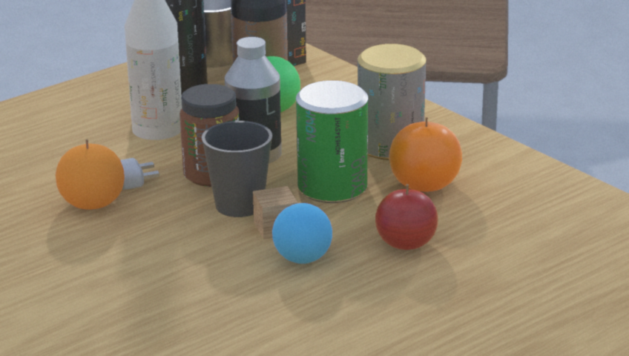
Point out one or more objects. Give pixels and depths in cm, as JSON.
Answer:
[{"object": "cup", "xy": [236, 164], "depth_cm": 151.2}]

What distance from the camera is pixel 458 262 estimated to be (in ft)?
4.815

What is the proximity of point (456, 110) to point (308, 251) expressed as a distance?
2314 millimetres

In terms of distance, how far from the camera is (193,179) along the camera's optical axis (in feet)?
5.266

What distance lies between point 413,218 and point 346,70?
1.501ft

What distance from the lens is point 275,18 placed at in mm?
1762

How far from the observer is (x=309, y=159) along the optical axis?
155.5cm

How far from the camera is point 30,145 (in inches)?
66.93

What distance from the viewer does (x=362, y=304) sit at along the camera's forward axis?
140.3 centimetres

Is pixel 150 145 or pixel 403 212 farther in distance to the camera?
pixel 150 145

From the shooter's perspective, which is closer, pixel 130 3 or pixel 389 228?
pixel 389 228

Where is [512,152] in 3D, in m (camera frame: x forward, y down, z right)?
(1.673, -0.028, 0.219)

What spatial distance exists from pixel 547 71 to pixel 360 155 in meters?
2.435

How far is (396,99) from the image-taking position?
162.0 centimetres

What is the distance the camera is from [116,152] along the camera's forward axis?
66.26 inches

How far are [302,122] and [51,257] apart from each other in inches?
11.28

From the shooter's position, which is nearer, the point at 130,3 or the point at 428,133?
the point at 428,133

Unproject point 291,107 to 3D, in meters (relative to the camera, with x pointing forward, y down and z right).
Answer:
(1.782, -0.083, -0.028)
